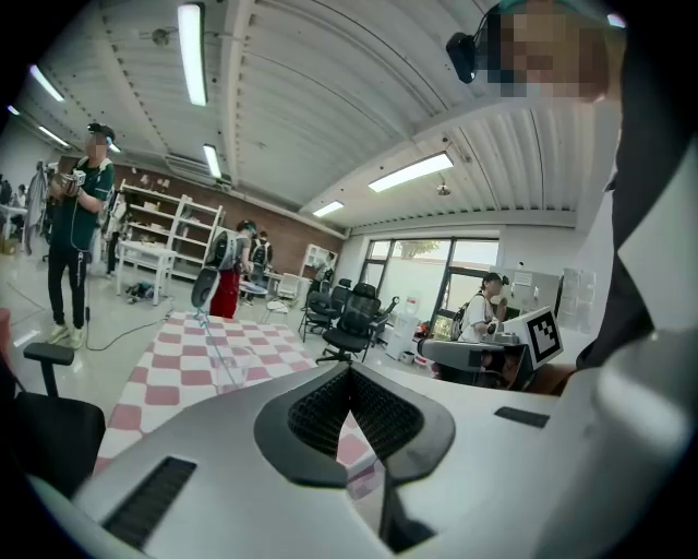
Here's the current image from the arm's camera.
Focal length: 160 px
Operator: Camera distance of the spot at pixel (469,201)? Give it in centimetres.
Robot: 217.8 centimetres
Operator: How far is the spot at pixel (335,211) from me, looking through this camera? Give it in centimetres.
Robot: 432.0 centimetres
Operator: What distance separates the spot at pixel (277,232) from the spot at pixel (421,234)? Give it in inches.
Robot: 153.1 inches
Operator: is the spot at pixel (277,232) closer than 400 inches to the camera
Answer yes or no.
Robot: Yes
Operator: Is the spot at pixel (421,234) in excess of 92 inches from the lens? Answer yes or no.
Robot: Yes
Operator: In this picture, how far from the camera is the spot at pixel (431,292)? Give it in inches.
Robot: 124.8 inches
